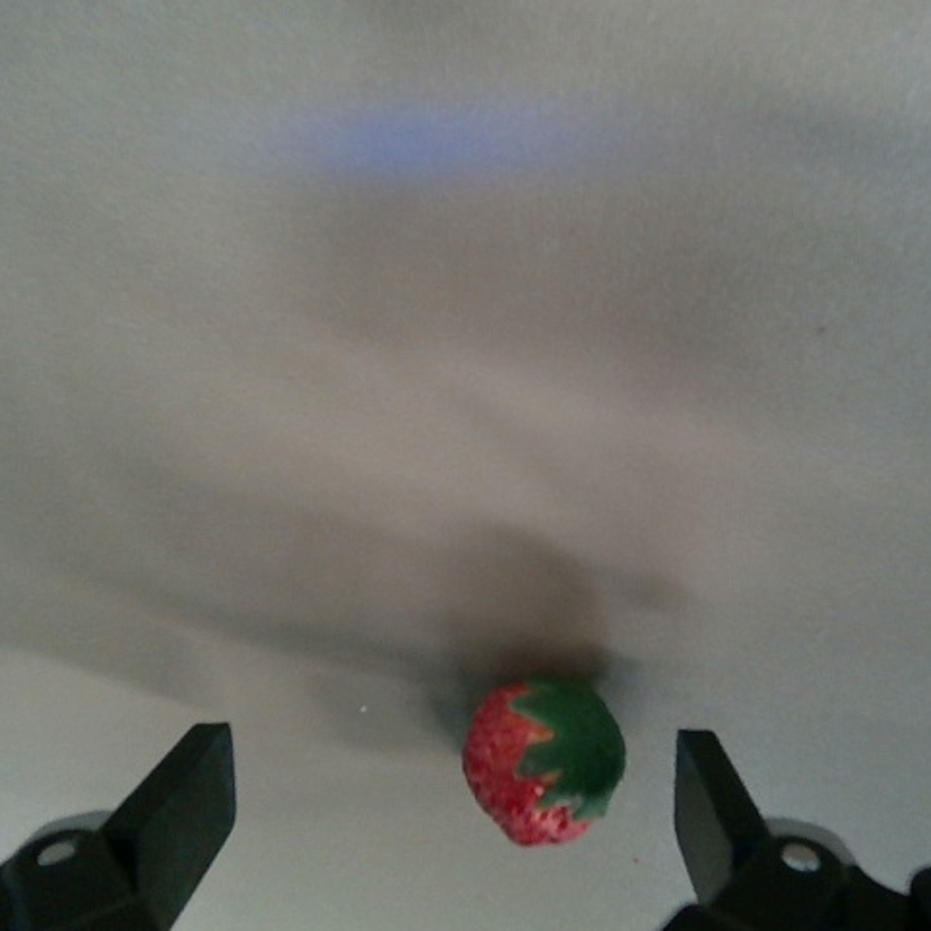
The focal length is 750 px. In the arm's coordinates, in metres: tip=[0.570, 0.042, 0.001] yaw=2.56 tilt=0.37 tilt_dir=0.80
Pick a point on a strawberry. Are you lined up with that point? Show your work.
Strawberry: at (542, 751)
Where the gripper would land: (461, 741)
Offset right in the image ≈ 0.018 m
Offset up in the image ≈ 0.015 m
Image right, in the arm's axes = (cos(yaw), sin(yaw)) = (cos(2.56), sin(2.56)) = (-0.836, 0.549)
Image up, in the arm's axes = (-sin(yaw), cos(yaw)) = (-0.549, -0.836)
Move = offset right × image right + offset up × image up = 0.018 × (-0.836, 0.549) + 0.015 × (-0.549, -0.836) = (-0.023, -0.003) m
New position = tip + move = (0.570, 0.042) + (-0.023, -0.003) = (0.547, 0.039) m
Length of the move = √((-0.023)² + (-0.003)²) = 0.023 m
Lined up (within 0.02 m)? 0.023 ≥ 0.02, so no
